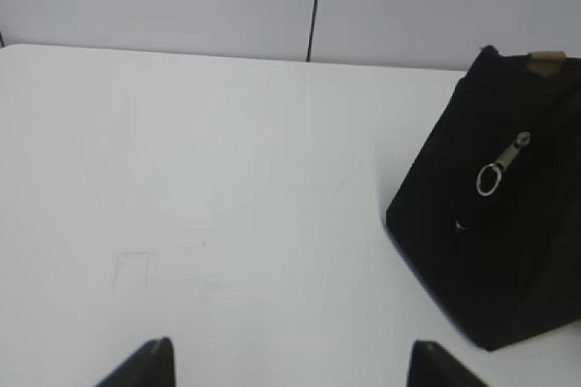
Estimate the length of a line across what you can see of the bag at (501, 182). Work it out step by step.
True size ≈ 19.5 cm
Edges: (500, 346), (503, 57)
Size in the image = √((503 - 500)² + (346 - 57)²) = 289 px
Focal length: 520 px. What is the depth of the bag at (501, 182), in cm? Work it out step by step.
Distance = focal length · true size / size in the image = 520 · 19.5 / 289 = 35.1 cm
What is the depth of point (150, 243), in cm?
43.5
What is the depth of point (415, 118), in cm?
58.7
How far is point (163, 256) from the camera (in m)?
0.427
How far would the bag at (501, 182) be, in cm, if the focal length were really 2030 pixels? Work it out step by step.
Distance = focal length · true size / size in the image = 2030 · 19.5 / 289 = 137.0 cm
